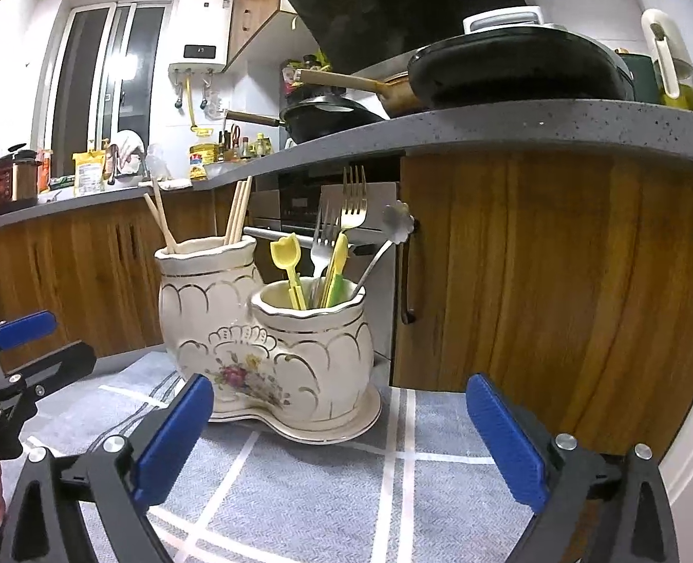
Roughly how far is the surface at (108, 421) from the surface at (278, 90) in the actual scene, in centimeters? Around 187cm.
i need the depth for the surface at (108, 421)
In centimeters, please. Close to 22cm.
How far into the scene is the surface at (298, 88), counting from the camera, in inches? Roughly 53in from the viewpoint.
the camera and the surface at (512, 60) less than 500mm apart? yes
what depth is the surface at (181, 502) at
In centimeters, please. Roughly 16cm from the viewpoint.
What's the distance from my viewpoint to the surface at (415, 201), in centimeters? Maybe 42cm.
